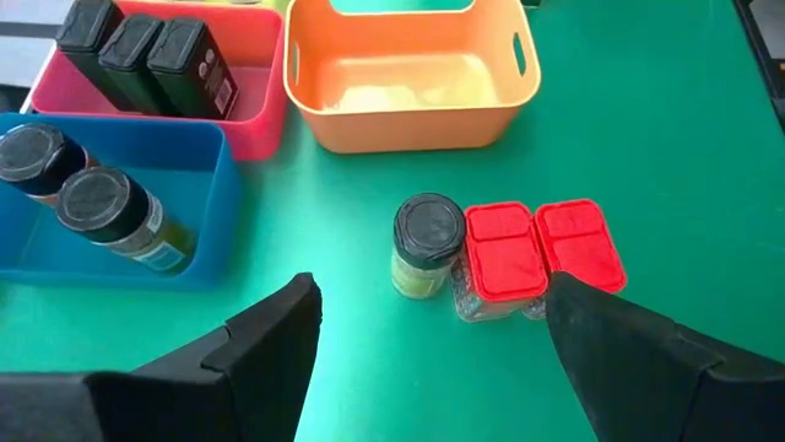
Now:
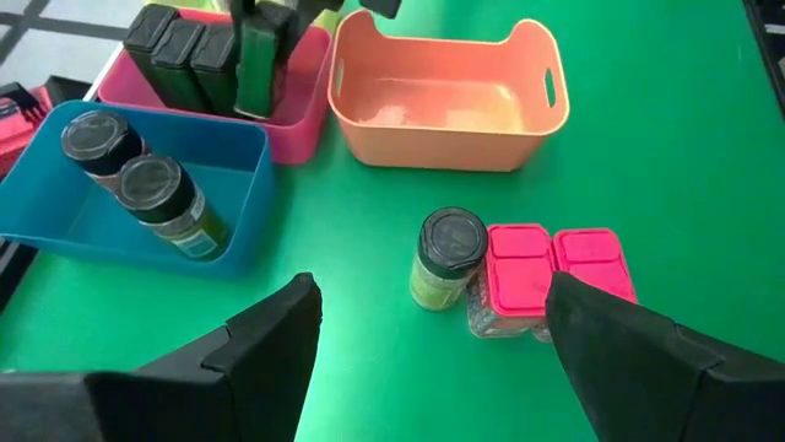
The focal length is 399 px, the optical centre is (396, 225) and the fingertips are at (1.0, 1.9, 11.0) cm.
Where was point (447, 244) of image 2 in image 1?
[424, 234]
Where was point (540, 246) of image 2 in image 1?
[521, 224]
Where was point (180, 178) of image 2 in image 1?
[130, 190]
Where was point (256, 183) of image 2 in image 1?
[218, 184]
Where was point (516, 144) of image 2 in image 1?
[490, 117]
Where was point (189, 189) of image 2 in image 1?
[142, 201]
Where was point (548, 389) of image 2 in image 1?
[541, 368]
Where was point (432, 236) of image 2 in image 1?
[407, 227]
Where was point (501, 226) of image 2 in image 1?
[479, 207]
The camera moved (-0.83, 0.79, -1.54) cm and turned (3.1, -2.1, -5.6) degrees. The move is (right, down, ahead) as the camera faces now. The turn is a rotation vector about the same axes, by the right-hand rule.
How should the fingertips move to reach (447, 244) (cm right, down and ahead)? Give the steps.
In image 1: (424, 234)
Lens distortion: small
Without the rotation = (424, 234) rotated by (-3.1, 2.1, 5.6) degrees = (437, 259)
Shift in y = 259 - 244 = 15 px
Pixels from centre = 259 - 225 = 34 px
Depth = (focal length × move down - pixels from centre × move ahead) / shift = (399 × 0.79 - 34 × (-1.54)) / 15 = (315.21 - (-52.36)) / 15 = 367.57 / 15 = 24.5 cm
Right of the camera = (x - centre x) × depth / focal length = (447 - 396) × 24.5 / 399 = 3.1 cm
Down from the camera = (y - centre y) × depth / focal length = (244 - 225) × 24.5 / 399 = 1.2 cm
From the fingertips = (right, down, depth) - fingertips = (3.1, 1.2, 24.5) - (1.0, 1.9, 11.0) = (2.1, -0.7, 13.5) cm
Is that point where the fingertips would close? no
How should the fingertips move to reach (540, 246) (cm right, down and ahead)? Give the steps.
In image 1: (521, 224)
Lens distortion: small
Without the rotation = (521, 224) rotated by (-3.1, 2.1, 5.6) degrees = (536, 259)
Shift in y = 259 - 246 = 13 px
Pixels from centre = 259 - 225 = 34 px
Depth = (focal length × move down - pixels from centre × move ahead) / shift = (399 × 0.79 - 34 × (-1.54)) / 13 = (315.21 - (-52.36)) / 13 = 367.57 / 13 = 28.3 cm
Right of the camera = (x - centre x) × depth / focal length = (540 - 396) × 28.3 / 399 = 10.2 cm
Down from the camera = (y - centre y) × depth / focal length = (246 - 225) × 28.3 / 399 = 1.5 cm
From the fingertips = (right, down, depth) - fingertips = (10.2, 1.5, 28.3) - (1.0, 1.9, 11.0) = (9.2, -0.4, 17.3) cm
Is that point where the fingertips would close? no
